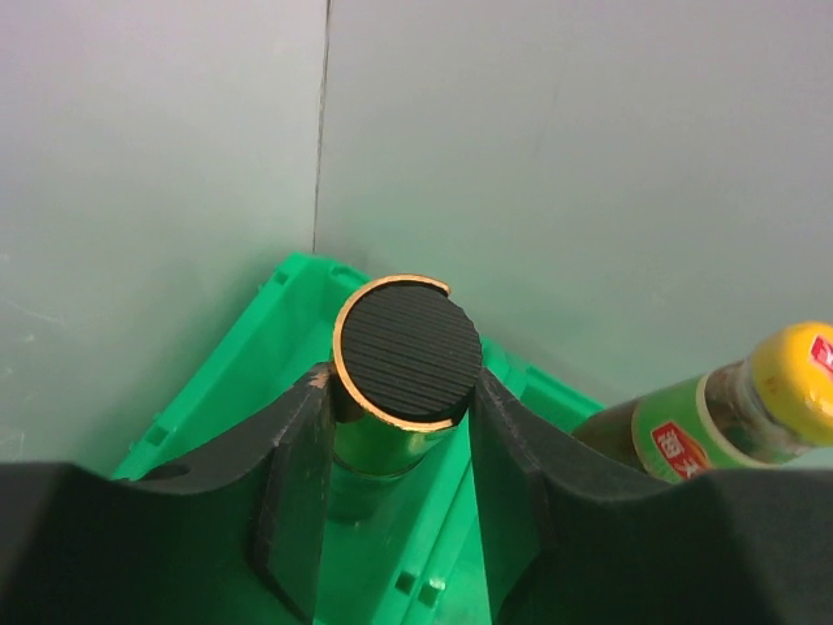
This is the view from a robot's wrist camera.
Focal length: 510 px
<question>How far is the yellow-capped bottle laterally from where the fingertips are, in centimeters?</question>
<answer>9.9 centimeters to the right, more or less.</answer>
